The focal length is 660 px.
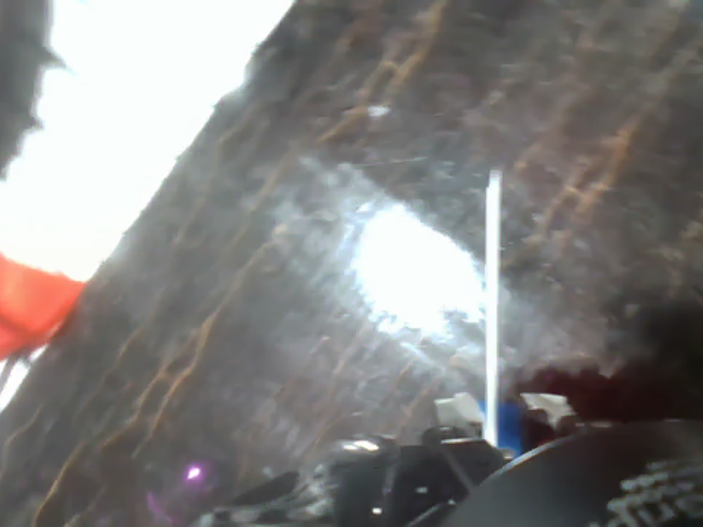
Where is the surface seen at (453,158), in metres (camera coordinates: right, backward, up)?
(0.066, -0.426, 0.068)

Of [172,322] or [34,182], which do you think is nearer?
[172,322]

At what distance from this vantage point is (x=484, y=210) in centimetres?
41.9

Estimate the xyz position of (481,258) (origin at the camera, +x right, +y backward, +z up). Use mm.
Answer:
(83, -418, 3)

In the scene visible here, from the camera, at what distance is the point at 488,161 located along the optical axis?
0.421 m

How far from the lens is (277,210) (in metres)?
0.453

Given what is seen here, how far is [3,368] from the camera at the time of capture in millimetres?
493

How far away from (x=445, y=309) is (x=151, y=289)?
0.676ft

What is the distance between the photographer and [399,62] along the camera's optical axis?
439 mm

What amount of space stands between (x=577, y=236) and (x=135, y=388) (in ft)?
1.030

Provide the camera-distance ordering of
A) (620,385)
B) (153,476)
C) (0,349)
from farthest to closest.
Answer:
1. (0,349)
2. (153,476)
3. (620,385)

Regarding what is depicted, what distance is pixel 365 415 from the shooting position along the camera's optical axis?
43.1 cm

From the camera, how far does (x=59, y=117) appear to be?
1.624ft

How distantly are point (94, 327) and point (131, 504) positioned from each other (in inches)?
4.92

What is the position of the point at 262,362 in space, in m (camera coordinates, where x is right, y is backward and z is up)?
(-0.059, -0.449, -0.067)

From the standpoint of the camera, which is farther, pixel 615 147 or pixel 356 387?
pixel 356 387

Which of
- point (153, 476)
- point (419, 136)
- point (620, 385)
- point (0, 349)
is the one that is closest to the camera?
point (620, 385)

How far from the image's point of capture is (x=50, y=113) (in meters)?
0.497

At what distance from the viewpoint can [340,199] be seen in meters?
0.443

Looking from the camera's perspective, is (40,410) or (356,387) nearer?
(356,387)

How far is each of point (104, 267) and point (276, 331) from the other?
0.135 metres

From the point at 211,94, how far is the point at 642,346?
1.078 feet

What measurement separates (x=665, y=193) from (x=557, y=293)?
8.8cm
